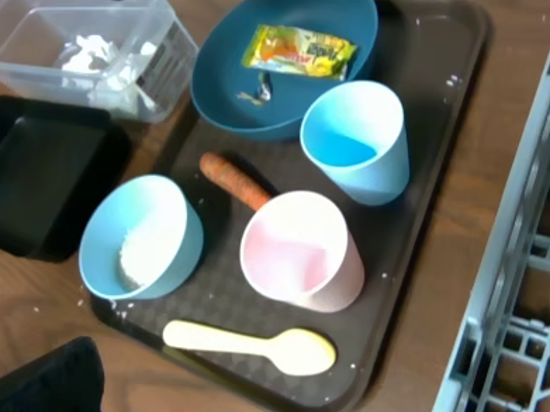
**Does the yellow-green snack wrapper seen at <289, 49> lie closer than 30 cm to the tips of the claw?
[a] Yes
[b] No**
[b]

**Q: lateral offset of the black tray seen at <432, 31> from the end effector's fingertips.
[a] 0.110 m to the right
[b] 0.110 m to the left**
[a]

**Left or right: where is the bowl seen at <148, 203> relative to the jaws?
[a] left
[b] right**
[a]

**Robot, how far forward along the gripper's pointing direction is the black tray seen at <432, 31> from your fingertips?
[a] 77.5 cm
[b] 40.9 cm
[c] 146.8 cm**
[b]

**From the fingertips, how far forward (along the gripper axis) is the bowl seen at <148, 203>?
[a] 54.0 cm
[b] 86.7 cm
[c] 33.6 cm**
[c]

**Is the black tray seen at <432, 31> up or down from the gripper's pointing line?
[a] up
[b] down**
[a]

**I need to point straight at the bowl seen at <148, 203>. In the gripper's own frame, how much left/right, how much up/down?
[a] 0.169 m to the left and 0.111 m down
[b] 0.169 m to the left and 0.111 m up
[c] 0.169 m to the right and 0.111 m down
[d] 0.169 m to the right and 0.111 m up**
[a]

